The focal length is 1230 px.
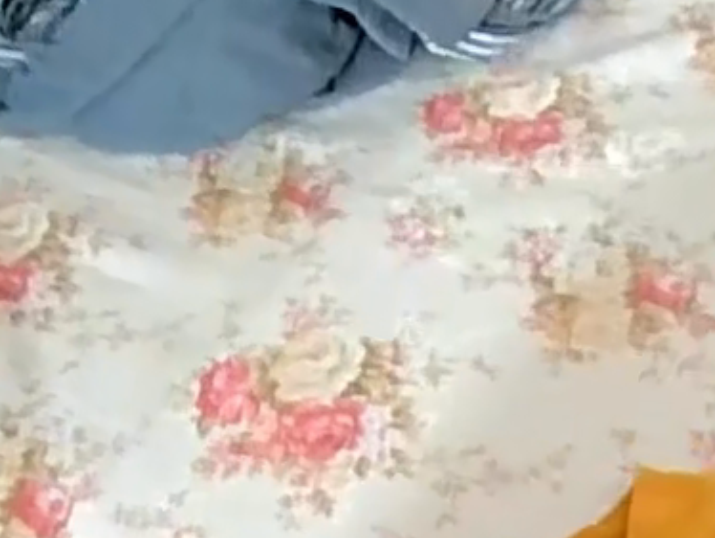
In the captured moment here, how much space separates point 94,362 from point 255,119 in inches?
6.70

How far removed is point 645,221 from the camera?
56.4 cm

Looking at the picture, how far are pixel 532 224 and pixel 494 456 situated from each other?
0.441ft

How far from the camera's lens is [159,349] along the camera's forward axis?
1.773ft

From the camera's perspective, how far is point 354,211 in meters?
0.594

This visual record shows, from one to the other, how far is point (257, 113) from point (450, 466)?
246mm

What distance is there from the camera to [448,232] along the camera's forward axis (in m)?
0.575

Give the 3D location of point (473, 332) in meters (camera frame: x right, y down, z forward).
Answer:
(0.050, 0.027, 0.528)

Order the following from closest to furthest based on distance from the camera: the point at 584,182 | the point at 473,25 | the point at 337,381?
the point at 337,381
the point at 584,182
the point at 473,25

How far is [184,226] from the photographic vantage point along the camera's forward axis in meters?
0.599

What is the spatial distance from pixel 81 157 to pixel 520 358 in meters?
0.265

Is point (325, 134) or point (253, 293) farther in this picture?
point (325, 134)

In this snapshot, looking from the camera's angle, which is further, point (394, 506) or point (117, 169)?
point (117, 169)

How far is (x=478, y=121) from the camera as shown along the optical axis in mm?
630

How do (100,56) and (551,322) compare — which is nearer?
(551,322)

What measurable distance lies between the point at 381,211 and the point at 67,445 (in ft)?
0.607

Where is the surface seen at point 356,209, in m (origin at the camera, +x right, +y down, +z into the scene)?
(0.000, -0.029, 0.594)

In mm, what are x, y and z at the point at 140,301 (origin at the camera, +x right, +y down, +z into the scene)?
(-99, 15, 564)

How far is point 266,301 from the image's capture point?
554 millimetres

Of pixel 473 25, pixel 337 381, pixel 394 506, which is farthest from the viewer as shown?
pixel 473 25

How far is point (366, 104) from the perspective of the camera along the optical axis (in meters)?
0.651

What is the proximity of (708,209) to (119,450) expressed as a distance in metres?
0.285

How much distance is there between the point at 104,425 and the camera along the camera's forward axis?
512mm
